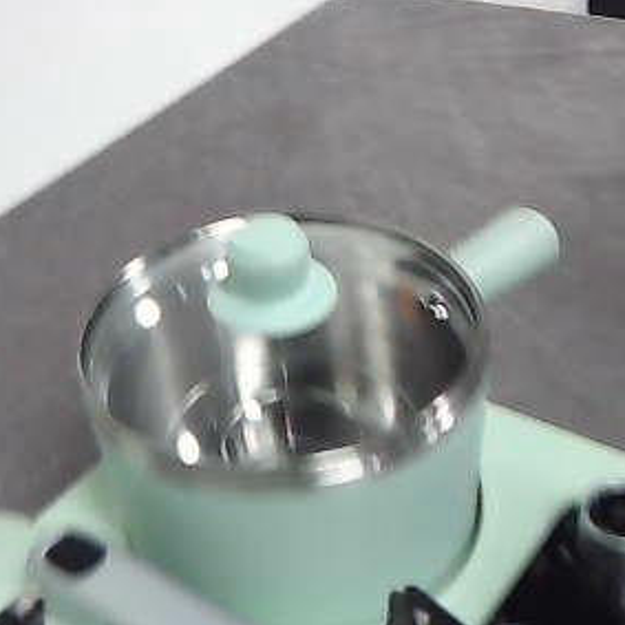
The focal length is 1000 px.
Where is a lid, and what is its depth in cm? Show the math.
Location: (285, 350)
Edges: (82, 348), (484, 348)
Size in the image = 484 - 82 = 402 px
Real size ≈ 15.3 cm
Distance from the camera = focal length · real size / size in the image = 1000 · 15.3 / 402 = 38.1 cm
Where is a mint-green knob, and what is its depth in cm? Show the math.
Location: (277, 292)
Edges: (226, 260), (335, 298)
Size in the image = √((335 - 226)² + (298 - 260)²) = 115 px
Real size ≈ 4.2 cm
Distance from the camera = focal length · real size / size in the image = 1000 · 4.2 / 115 = 36.5 cm
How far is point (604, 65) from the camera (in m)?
0.840
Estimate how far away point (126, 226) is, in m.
0.752
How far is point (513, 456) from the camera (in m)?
0.444
